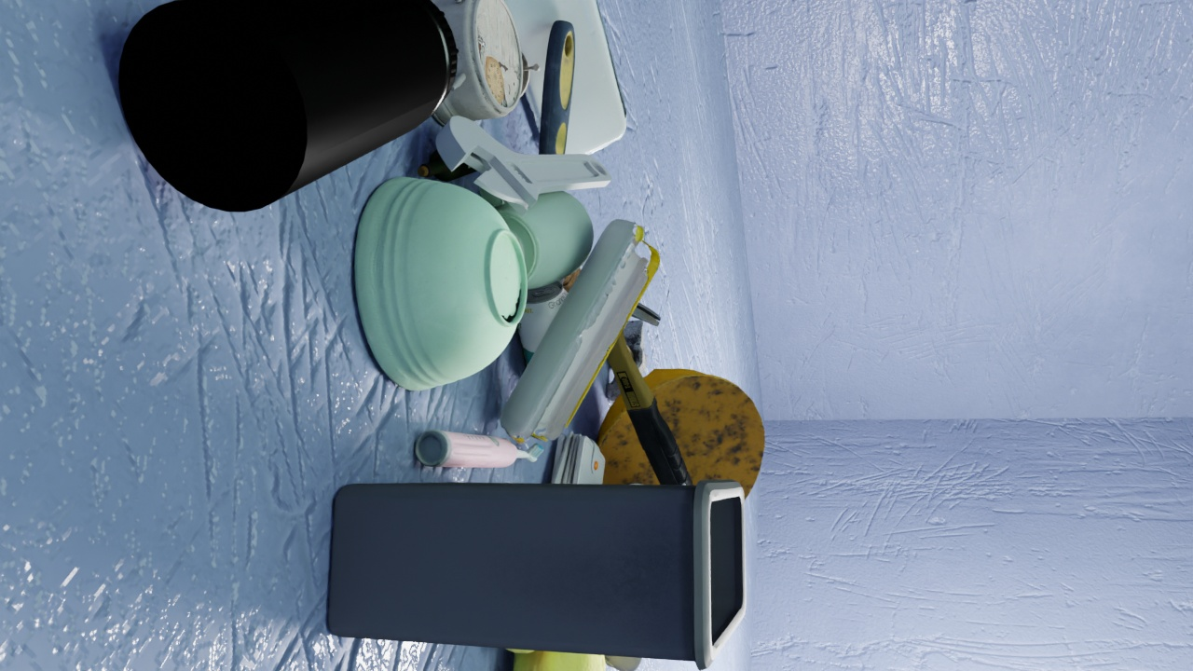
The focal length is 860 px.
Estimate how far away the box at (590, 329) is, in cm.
75.3
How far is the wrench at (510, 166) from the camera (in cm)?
71.4
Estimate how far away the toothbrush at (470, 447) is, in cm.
70.0
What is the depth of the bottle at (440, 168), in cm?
64.4
